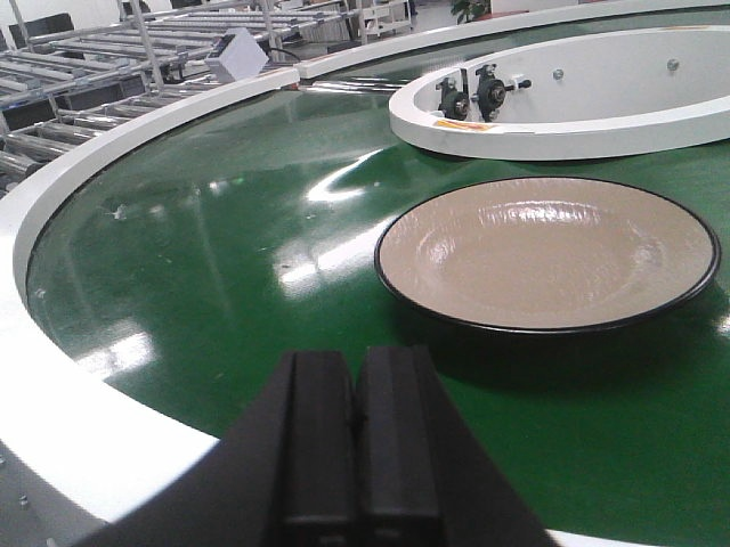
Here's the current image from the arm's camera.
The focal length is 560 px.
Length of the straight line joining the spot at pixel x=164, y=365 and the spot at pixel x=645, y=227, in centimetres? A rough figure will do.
36 cm
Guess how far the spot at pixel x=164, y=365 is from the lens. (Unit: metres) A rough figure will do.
0.41 m
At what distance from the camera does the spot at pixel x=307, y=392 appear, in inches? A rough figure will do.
4 in
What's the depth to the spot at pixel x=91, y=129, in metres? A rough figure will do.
1.71 m
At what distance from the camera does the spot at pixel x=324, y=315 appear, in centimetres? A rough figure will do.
43 cm
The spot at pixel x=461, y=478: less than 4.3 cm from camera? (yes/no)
No
